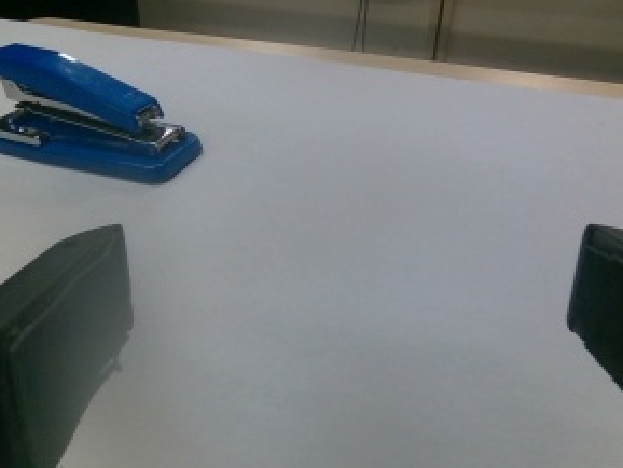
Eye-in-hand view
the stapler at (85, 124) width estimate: 58 mm
